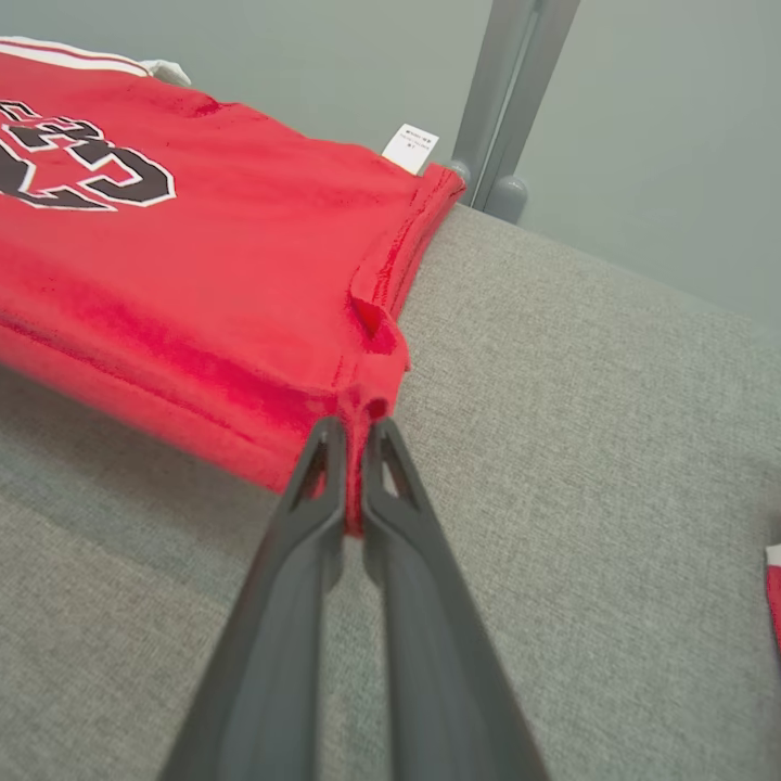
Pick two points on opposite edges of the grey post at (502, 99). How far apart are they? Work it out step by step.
Real size ~ 7.2 cm
Opposite edges: (469, 90), (538, 109)
Size in the image = sqrt((538 - 469)**2 + (109 - 90)**2) = 72 px
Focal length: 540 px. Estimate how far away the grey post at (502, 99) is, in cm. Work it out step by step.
Distance = focal length * real size / size in the image = 540 * 7.2 / 72 = 54.0 cm
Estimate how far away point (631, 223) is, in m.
0.56
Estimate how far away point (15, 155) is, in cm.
24.5
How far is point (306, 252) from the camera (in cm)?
23.9
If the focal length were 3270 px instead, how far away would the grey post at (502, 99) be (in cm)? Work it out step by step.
Distance = focal length * real size / size in the image = 3270 * 7.2 / 72 = 327.0 cm
